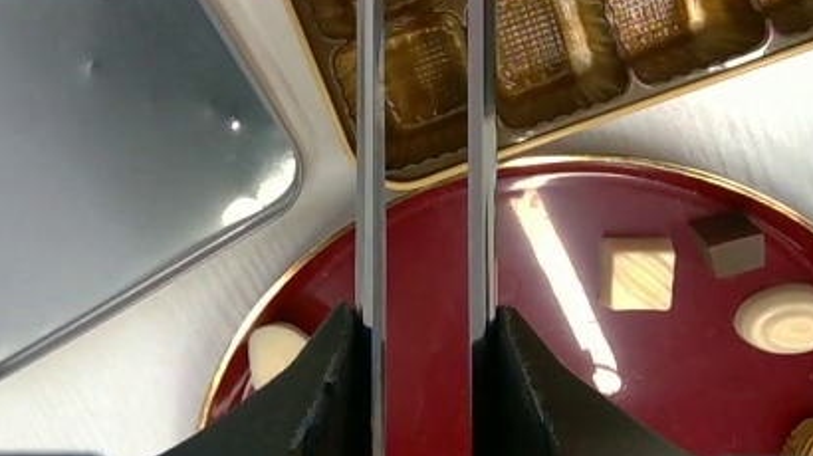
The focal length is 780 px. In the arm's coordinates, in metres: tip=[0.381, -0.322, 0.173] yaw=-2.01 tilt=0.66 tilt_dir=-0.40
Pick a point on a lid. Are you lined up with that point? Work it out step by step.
Lid: pixel (42, 131)
Where the gripper would land if lowered straight down: (441, 194)
Error right in the image ≈ -0.155 m
Error up in the image ≈ 0.022 m
Image right, in the arm's axes = (cos(yaw), sin(yaw)) = (cos(-2.01), sin(-2.01)) = (-0.425, -0.905)
Image up, in the arm's axes = (-sin(yaw), cos(yaw)) = (0.905, -0.425)
Move = error right × image right + error up × image up = -0.155 × (-0.425, -0.905) + 0.022 × (0.905, -0.425) = (0.086, 0.131) m
Goal = tip + move = (0.381, -0.322) + (0.086, 0.131) = (0.467, -0.191) m
Length of the move = √(0.086² + 0.131²) = 0.157 m
Lined up (within 0.02 m)? 0.157 ≥ 0.02, so no
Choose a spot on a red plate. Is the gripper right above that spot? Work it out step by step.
Red plate: pixel (677, 369)
Where the gripper would land if lowered straight down: (441, 194)
Error right in the image ≈ 0.094 m
Error up in the image ≈ -0.072 m
Image right, in the arm's axes = (cos(yaw), sin(yaw)) = (cos(-2.01), sin(-2.01)) = (-0.425, -0.905)
Image up, in the arm's axes = (-sin(yaw), cos(yaw)) = (0.905, -0.425)
Move = error right × image right + error up × image up = 0.094 × (-0.425, -0.905) + (-0.072) × (0.905, -0.425) = (-0.105, -0.054) m
Goal = tip + move = (0.381, -0.322) + (-0.105, -0.054) = (0.276, -0.376) m
Length of the move = √((-0.105)² + (-0.054)²) = 0.118 m
Lined up (within 0.02 m)? 0.118 ≥ 0.02, so no
